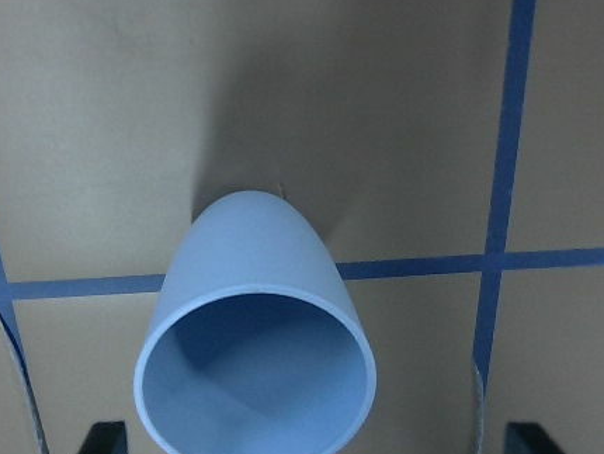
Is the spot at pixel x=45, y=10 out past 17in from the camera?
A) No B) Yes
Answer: A
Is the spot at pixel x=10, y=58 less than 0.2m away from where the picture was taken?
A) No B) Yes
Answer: A
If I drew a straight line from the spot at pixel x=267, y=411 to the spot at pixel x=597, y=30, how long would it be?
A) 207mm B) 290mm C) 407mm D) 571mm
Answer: A
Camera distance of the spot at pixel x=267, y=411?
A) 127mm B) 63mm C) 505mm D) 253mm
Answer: D
